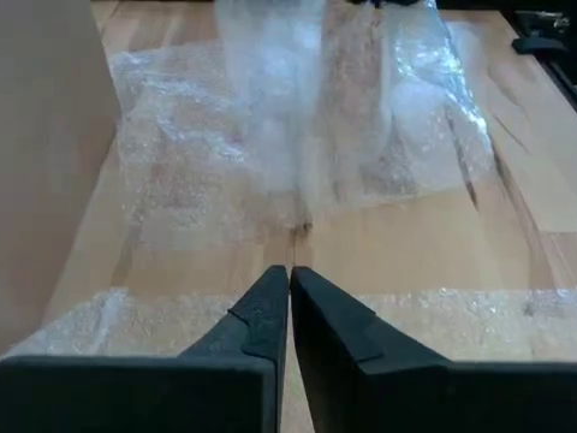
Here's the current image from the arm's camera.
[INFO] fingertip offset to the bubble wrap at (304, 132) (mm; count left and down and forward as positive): -43, -7, +279
